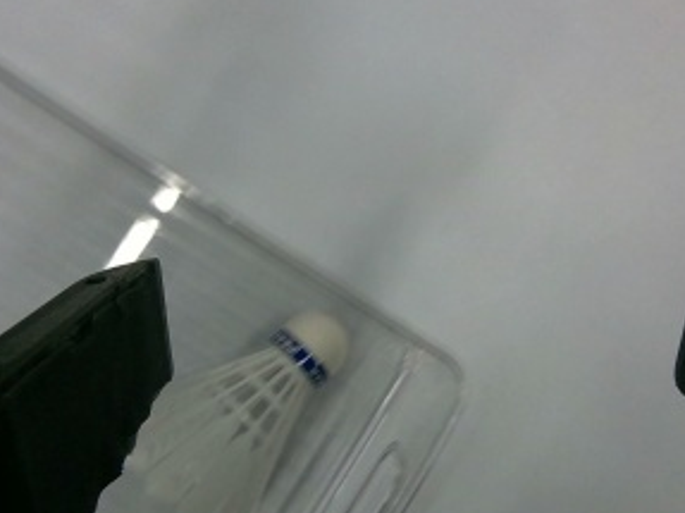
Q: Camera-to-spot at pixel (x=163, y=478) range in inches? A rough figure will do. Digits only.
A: 8
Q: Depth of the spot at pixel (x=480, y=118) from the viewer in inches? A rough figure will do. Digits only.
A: 8
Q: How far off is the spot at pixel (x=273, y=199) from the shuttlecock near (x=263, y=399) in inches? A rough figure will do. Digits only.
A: 3
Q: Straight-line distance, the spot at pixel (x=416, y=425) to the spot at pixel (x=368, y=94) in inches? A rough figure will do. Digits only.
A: 5
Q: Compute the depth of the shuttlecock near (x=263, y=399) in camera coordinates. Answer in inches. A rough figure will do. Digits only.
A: 8
